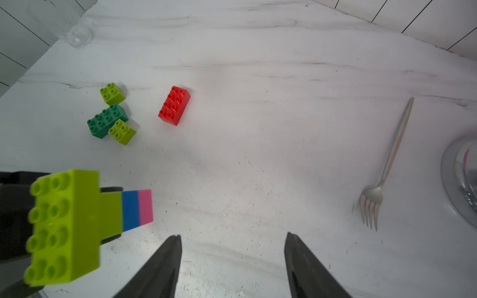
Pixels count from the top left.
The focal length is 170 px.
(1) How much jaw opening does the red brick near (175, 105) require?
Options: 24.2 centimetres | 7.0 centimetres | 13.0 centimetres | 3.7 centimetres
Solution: 3.7 centimetres
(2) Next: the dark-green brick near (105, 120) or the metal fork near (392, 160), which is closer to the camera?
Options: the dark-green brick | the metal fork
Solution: the metal fork
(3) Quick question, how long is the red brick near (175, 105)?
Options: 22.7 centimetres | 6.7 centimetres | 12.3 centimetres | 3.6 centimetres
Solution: 6.7 centimetres
